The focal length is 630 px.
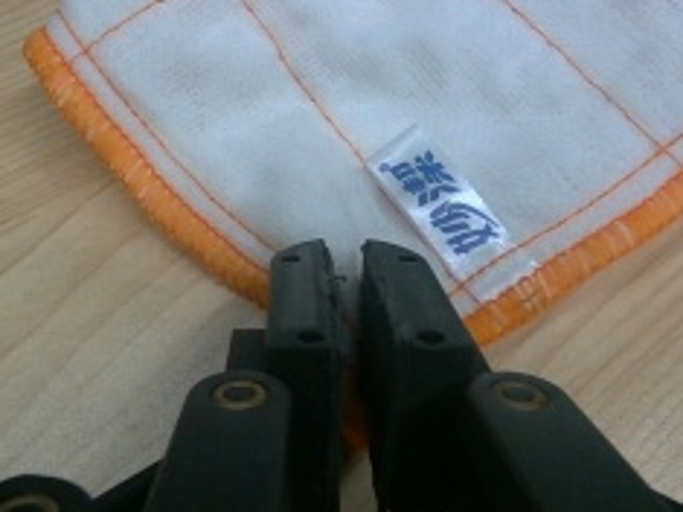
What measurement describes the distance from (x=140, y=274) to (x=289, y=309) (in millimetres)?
50

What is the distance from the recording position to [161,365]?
0.365 ft

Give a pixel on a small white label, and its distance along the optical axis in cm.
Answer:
(440, 202), 10.7 cm

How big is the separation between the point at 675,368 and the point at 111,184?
11.3cm

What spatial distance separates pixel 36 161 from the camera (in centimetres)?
13.2

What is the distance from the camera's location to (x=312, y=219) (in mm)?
105

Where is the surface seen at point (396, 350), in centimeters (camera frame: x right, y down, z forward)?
(0.6, 1.1, 7.4)

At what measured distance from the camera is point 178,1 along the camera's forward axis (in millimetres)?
122

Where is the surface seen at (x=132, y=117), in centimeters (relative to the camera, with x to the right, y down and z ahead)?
(-3.8, -2.5, 11.2)

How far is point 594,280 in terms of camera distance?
122 millimetres

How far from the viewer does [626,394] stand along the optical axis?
0.11 meters

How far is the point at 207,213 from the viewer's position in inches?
4.23

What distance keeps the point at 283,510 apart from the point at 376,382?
0.03 metres

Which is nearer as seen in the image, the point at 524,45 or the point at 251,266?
the point at 251,266

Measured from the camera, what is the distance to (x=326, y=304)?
0.277 ft

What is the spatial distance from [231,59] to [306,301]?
0.06 meters
